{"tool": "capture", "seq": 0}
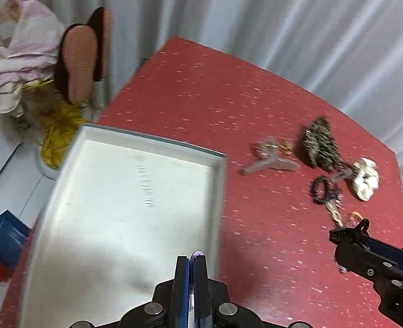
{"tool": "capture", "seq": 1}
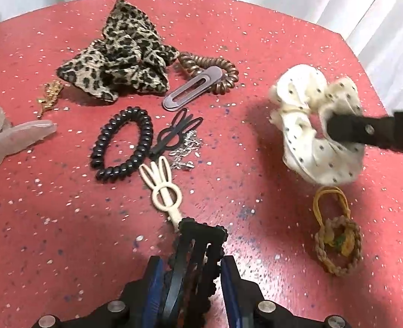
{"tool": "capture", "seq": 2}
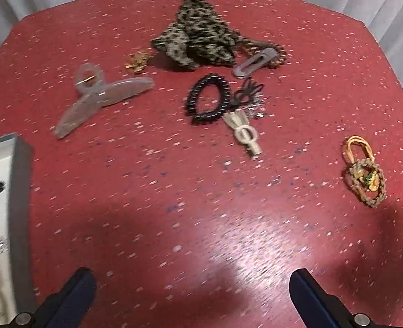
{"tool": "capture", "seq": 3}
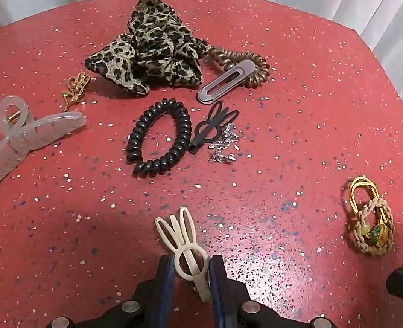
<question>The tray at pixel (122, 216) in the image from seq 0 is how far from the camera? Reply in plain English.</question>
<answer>It's 271 mm away.</answer>
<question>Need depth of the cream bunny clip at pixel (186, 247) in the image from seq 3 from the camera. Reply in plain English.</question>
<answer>It's 124 mm away.</answer>
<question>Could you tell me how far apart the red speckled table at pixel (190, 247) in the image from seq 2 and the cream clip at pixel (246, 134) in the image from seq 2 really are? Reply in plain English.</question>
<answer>My estimate is 113 mm.</answer>
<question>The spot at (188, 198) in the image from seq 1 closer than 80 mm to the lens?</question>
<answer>No.</answer>
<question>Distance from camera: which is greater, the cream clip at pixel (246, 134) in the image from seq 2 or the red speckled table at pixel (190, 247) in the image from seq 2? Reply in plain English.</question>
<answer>The cream clip is farther.</answer>
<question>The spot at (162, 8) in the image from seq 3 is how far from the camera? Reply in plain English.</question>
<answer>I'd say 190 mm.</answer>
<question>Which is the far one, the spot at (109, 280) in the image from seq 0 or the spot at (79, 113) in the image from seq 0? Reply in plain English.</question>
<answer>the spot at (79, 113) in the image from seq 0</answer>
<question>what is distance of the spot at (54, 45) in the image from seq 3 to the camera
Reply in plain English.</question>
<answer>The camera is 221 mm from the spot at (54, 45) in the image from seq 3.</answer>
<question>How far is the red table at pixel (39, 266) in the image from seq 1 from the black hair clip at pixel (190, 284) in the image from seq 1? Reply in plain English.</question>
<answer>107 mm</answer>
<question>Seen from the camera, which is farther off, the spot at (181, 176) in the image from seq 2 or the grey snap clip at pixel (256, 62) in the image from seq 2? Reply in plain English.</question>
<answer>It's the grey snap clip at pixel (256, 62) in the image from seq 2.</answer>
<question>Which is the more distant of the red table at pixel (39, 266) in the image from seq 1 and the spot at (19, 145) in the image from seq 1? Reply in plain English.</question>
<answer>That's the spot at (19, 145) in the image from seq 1.</answer>
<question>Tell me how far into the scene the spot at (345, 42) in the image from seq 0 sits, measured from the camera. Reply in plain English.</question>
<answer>I'd say 466 mm.</answer>
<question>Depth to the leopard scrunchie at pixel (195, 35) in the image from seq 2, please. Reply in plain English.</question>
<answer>About 230 mm from the camera.</answer>
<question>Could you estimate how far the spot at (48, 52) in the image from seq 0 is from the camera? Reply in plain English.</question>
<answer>It's about 495 mm away.</answer>
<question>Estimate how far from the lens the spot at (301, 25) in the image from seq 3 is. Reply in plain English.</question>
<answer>297 mm from the camera.</answer>
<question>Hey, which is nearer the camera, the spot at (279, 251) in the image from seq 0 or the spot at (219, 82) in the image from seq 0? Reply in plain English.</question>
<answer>It looks like the spot at (279, 251) in the image from seq 0 is nearer.</answer>
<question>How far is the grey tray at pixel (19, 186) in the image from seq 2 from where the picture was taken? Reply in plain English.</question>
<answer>The depth is 170 mm.</answer>
